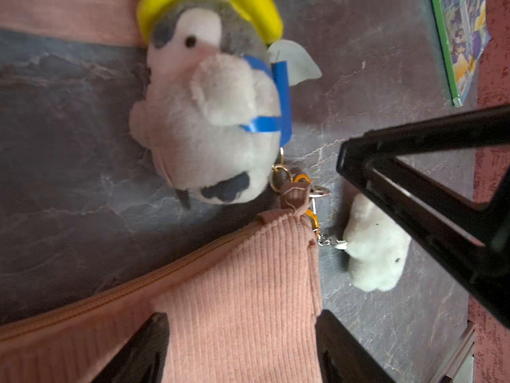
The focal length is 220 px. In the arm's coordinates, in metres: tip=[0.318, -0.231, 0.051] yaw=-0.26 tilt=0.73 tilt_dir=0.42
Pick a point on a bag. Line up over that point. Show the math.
Bag: pixel (218, 267)
Going straight down, the gripper lands at: (211, 295)
Gap right in the picture ~ 0.004 m
Gap up in the picture ~ 0.013 m
Picture right, in the arm's axes = (cos(yaw), sin(yaw)) = (cos(-0.26), sin(-0.26)) = (0.966, -0.257)
Picture up, in the arm's axes = (-sin(yaw), cos(yaw)) = (0.257, 0.966)
Move = gap right * picture right + gap up * picture up = 0.004 * (0.966, -0.257) + 0.013 * (0.257, 0.966) = (0.007, 0.012) m
Target = tip + move = (0.318, -0.231) + (0.007, 0.012) = (0.325, -0.219) m
Length of the move = sqrt(0.007**2 + 0.012**2) = 0.014 m
Lined up already (within 0.02 m)? 0.014 < 0.02, so yes
